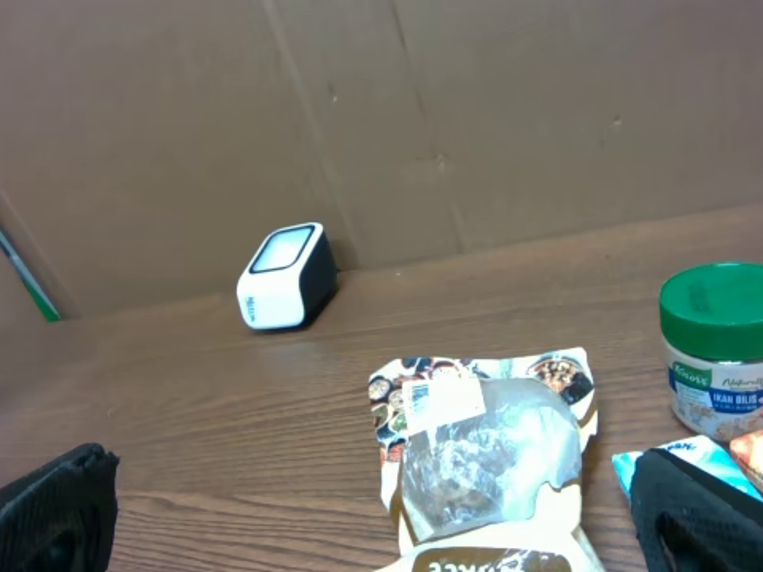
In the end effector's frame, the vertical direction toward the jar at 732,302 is down.
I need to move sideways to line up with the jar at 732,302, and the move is 0.180m to the right.
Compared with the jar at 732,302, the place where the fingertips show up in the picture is lower.
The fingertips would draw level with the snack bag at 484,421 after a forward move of 0.164m.
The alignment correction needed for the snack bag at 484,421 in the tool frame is 0.055m to the right and 0.123m down.
